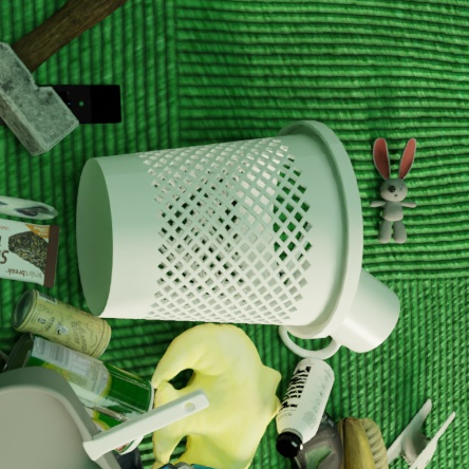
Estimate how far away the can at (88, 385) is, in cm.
82.0
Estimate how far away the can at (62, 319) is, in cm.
84.5
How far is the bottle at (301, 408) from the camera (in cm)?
94.0
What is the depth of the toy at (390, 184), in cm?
102.6
